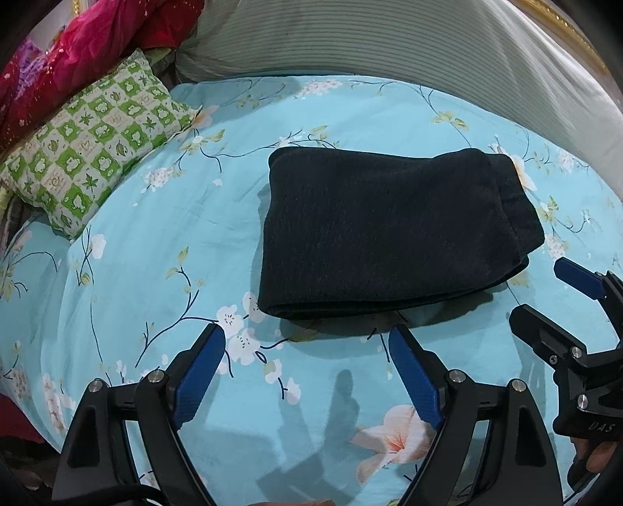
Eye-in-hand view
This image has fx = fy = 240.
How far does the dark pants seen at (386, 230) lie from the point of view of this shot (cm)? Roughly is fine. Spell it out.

sixteen centimetres

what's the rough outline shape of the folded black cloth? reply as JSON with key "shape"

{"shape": "rectangular"}

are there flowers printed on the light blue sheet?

Yes, there are.

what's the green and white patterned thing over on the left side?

It's a small pillow.

